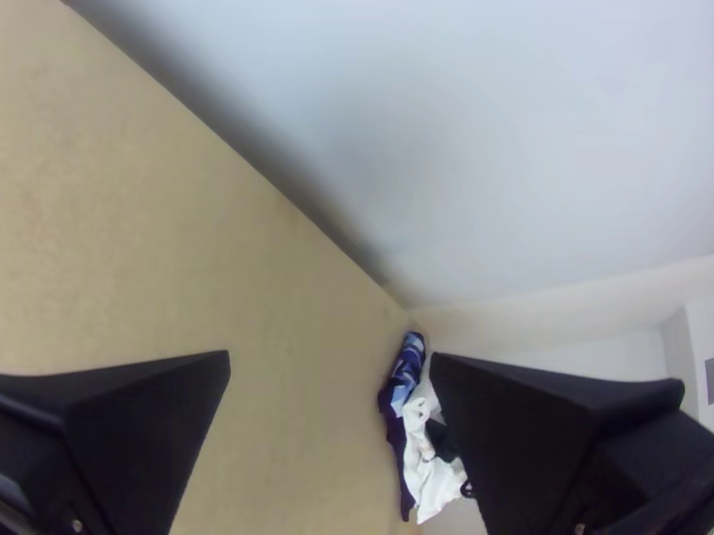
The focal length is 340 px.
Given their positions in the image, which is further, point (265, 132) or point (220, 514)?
point (265, 132)

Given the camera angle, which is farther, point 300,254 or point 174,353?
point 300,254

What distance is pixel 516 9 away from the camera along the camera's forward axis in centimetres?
28.7

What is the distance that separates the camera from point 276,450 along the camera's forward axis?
29.3cm

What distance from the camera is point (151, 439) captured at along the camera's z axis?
5.7 centimetres

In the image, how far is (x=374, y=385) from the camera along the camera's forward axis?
521 millimetres

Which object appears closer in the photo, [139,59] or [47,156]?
[47,156]

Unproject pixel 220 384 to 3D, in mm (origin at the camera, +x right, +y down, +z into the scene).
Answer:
(-42, 36, 96)

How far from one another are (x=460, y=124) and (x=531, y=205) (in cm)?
26.7

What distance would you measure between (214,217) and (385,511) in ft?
1.778

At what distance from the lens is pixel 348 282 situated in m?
0.498

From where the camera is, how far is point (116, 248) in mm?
187

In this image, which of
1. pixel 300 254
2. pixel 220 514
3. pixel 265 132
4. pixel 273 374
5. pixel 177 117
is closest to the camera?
pixel 220 514

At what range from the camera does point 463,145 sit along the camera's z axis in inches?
19.85

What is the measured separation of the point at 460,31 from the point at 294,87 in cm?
23.6

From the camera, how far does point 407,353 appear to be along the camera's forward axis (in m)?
0.618

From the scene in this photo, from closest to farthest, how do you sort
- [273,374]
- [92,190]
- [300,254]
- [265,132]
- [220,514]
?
[92,190] → [220,514] → [273,374] → [300,254] → [265,132]

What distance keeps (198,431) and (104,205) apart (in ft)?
0.606

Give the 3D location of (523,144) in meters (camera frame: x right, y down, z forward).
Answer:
(0.273, -0.199, 0.485)

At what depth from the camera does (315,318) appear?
1.316ft

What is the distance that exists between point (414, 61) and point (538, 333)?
132.7 centimetres

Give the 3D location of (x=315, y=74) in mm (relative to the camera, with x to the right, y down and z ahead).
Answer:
(-50, -257, 403)

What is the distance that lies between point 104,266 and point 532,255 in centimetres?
86.9
